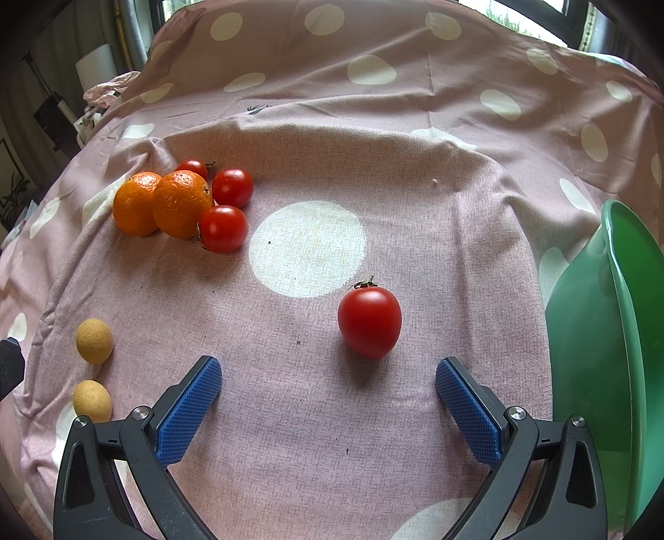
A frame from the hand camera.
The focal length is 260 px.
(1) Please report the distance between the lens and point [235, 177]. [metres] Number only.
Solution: 0.143
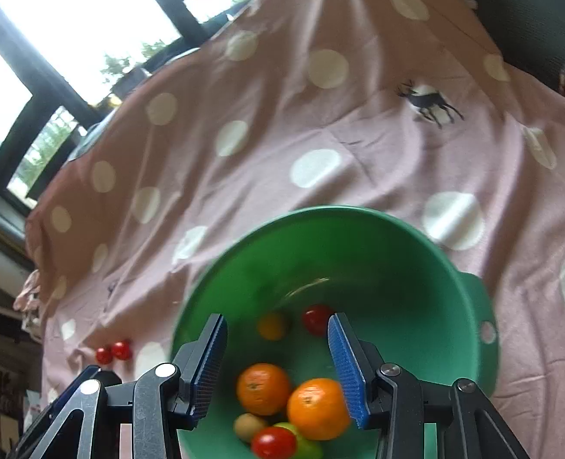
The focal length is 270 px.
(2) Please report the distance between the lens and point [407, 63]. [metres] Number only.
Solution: 0.309
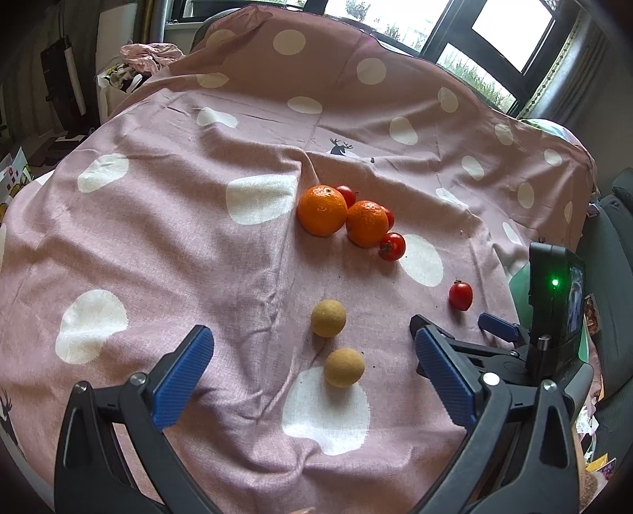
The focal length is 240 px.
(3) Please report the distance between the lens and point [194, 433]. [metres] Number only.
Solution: 0.093
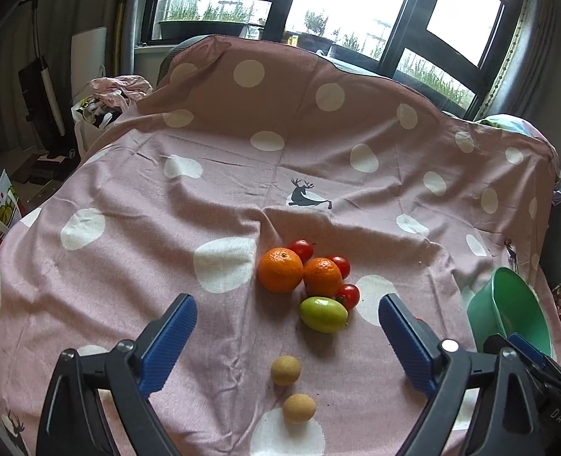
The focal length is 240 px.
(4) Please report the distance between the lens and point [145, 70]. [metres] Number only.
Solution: 0.757
